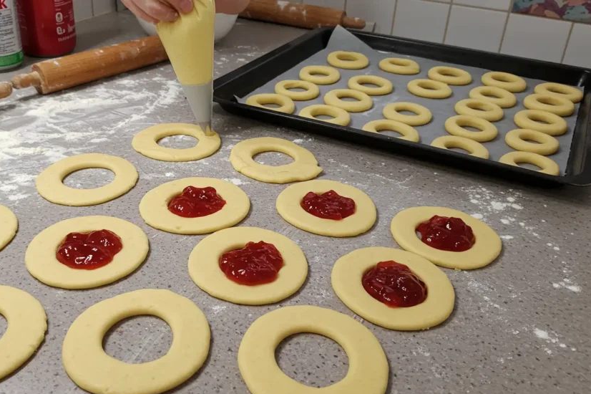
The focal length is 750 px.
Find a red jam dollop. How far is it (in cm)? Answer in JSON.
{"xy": [252, 264], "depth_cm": 44.4}
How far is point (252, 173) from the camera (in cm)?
55.3
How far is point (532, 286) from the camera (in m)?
0.445
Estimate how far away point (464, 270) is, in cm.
45.8
